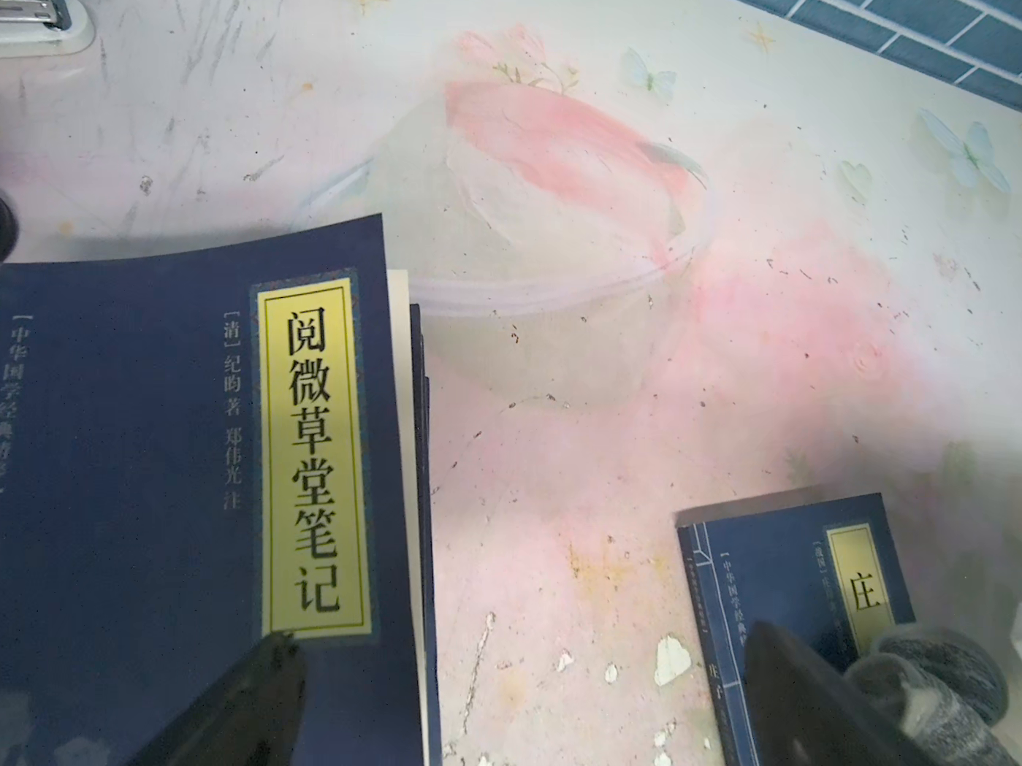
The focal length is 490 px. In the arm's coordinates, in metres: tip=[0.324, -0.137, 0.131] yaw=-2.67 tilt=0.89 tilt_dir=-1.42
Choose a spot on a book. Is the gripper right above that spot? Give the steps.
Book: at (795, 563)
Going straight down, the gripper lands at: (420, 595)
Gap right in the image ≈ 0.180 m
Gap up in the image ≈ 0.009 m
Image right, in the arm's axes = (cos(yaw), sin(yaw)) = (cos(-2.67), sin(-2.67)) = (-0.891, -0.454)
Image up, in the arm's axes = (-sin(yaw), cos(yaw)) = (0.454, -0.891)
Move = gap right × image right + gap up × image up = 0.180 × (-0.891, -0.454) + 0.009 × (0.454, -0.891) = (-0.156, -0.090) m
New position = tip + move = (0.324, -0.137) + (-0.156, -0.090) = (0.168, -0.227) m
Distance to move = √((-0.156)² + (-0.090)²) = 0.180 m
Lined up (within 0.02 m)? 0.180 ≥ 0.02, so no
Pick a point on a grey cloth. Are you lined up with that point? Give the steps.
Grey cloth: at (906, 694)
Going straight down, the gripper lands at: (420, 595)
Gap right in the image ≈ 0.187 m
Gap up in the image ≈ -0.036 m
Image right, in the arm's axes = (cos(yaw), sin(yaw)) = (cos(-2.67), sin(-2.67)) = (-0.891, -0.454)
Image up, in the arm's axes = (-sin(yaw), cos(yaw)) = (0.454, -0.891)
Move = gap right × image right + gap up × image up = 0.187 × (-0.891, -0.454) + (-0.036) × (0.454, -0.891) = (-0.183, -0.053) m
New position = tip + move = (0.324, -0.137) + (-0.183, -0.053) = (0.141, -0.190) m
Distance to move = √((-0.183)² + (-0.053)²) = 0.191 m
Lined up (within 0.02 m)? 0.191 ≥ 0.02, so no
